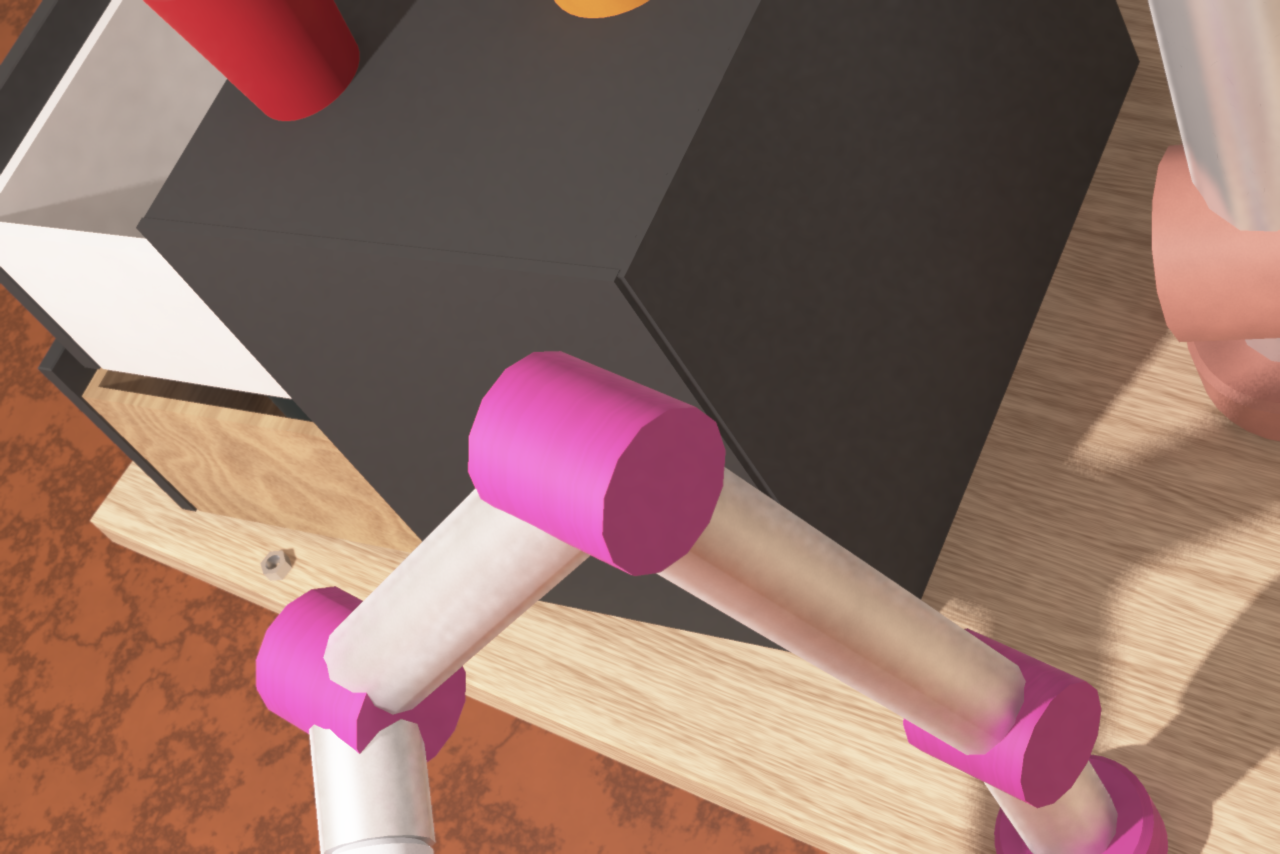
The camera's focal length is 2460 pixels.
The nut located at [271, 563] has a depth from the camera of 5.0 feet.
Between the spot at [951, 99] and the spot at [388, 538], the one that lies farther from the camera is the spot at [388, 538].
Between the nut located at [271, 563] and the spot at [862, 149], the distance is 1.7 feet.
The spot at [909, 537] lies at roughly 4.2 feet from the camera.
Judging by eye, the spot at [765, 686] is 4.3 feet from the camera.
From where the picture was taken, the spot at [862, 149] is about 3.9 feet away.
In the real scene, the spot at [765, 686] and the spot at [388, 538] are separated by 0.9 feet, point to point.
The straight-line distance between the spot at [909, 537] and the spot at [552, 738] is 3.7 feet.
